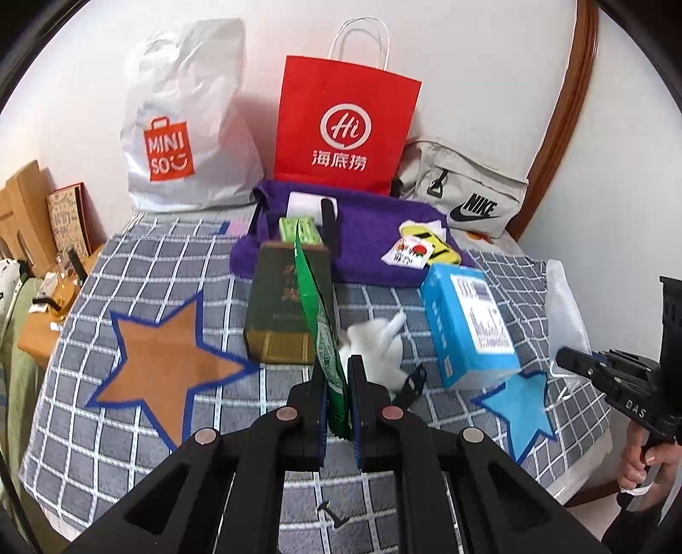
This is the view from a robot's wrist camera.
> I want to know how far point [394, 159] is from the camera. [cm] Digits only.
42
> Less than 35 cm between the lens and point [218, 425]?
yes
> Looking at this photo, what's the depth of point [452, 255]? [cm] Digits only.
38
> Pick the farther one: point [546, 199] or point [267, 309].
point [546, 199]
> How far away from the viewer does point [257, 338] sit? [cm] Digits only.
22
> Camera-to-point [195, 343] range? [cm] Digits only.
24
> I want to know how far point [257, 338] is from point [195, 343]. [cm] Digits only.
9
